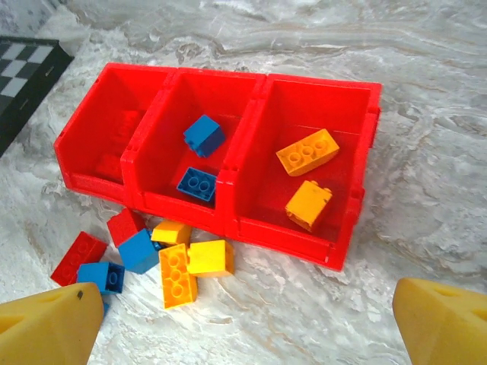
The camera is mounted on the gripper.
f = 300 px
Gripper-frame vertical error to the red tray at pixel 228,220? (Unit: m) The gripper should go 0.090 meters down.
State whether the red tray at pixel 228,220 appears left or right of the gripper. For the red tray at pixel 228,220, it's left.
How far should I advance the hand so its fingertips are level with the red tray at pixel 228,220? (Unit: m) The red tray at pixel 228,220: 0.185 meters.
